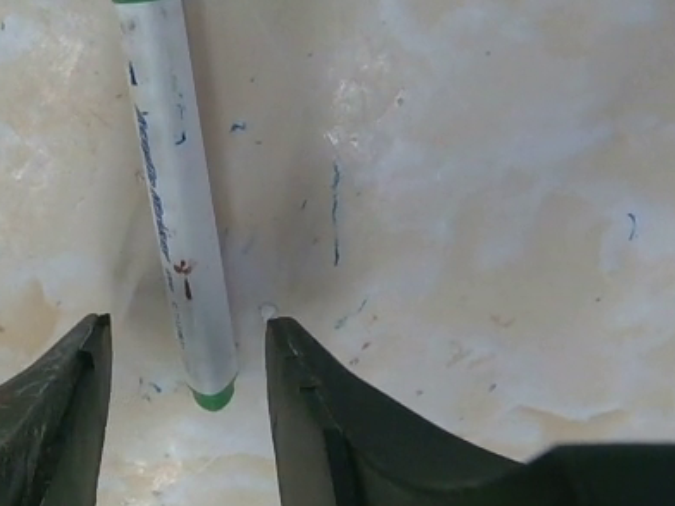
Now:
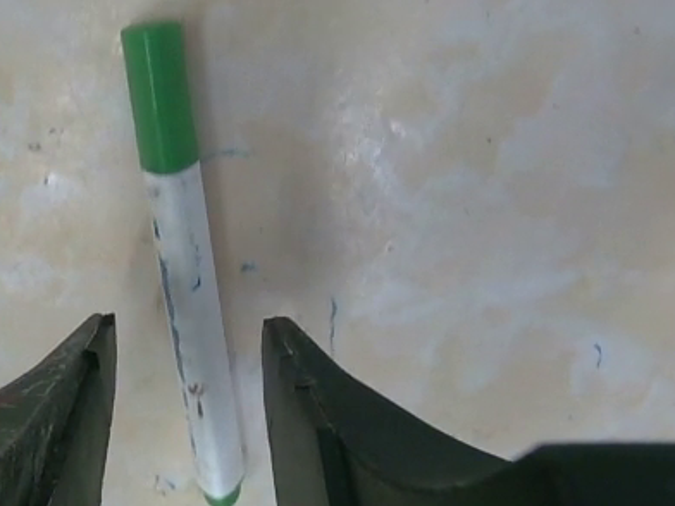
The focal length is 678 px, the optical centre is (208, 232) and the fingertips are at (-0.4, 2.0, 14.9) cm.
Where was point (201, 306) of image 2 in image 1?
[186, 167]
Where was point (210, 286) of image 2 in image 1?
[196, 147]
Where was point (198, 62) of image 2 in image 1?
out of view
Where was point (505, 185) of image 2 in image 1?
[533, 20]
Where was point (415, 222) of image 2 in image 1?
[430, 68]
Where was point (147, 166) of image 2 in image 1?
out of view
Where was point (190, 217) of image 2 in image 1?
[172, 57]
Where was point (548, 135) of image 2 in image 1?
out of view
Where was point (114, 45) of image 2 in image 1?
out of view
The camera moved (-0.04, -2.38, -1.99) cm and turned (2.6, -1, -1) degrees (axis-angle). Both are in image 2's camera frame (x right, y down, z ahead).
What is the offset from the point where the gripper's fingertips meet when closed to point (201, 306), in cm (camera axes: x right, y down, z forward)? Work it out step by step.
Match in image 1: (186, 167)
Lens distortion: small
Without the rotation = (186, 167) rotated by (-2.6, 1, 1) degrees = (199, 198)
Shift in y = 198 - 306 = -108 px
Pixels from centre = 198 - 232 = -34 px
Depth = (focal length * move down - pixels from centre * move ahead) / shift = (678 * (-2.38) - (-34) * (-1.99)) / (-108) = (-1613.64 - 67.66) / (-108) = -1681.3 / (-108) = 15.6 cm
Right of the camera = (x - centre x) * depth / focal length = (201 - 208) * 15.6 / 678 = -0.2 cm
Down from the camera = (y - centre y) * depth / focal length = (306 - 232) * 15.6 / 678 = 1.7 cm
Offset = (right, down, depth) - fingertips = (-0.2, 1.7, 15.6) - (-0.4, 2.0, 14.9) = (0.2, -0.3, 0.7) cm
Would closing now pinch that exact spot? maybe
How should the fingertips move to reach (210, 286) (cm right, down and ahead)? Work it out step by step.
Match in image 1: (196, 147)
Lens distortion: small
Without the rotation = (196, 147) rotated by (-2.6, 1, 1) degrees = (209, 178)
Shift in y = 178 - 286 = -108 px
Pixels from centre = 178 - 232 = -54 px
Depth = (focal length * move down - pixels from centre * move ahead) / shift = (678 * (-2.38) - (-54) * (-1.99)) / (-108) = (-1613.64 - 107.46) / (-108) = -1721.1 / (-108) = 15.9 cm
Right of the camera = (x - centre x) * depth / focal length = (210 - 208) * 15.9 / 678 = 0.0 cm
Down from the camera = (y - centre y) * depth / focal length = (286 - 232) * 15.9 / 678 = 1.3 cm
Offset = (right, down, depth) - fingertips = (0.0, 1.3, 15.9) - (-0.4, 2.0, 14.9) = (0.4, -0.7, 1.0) cm
Would closing now pinch that exact spot? maybe
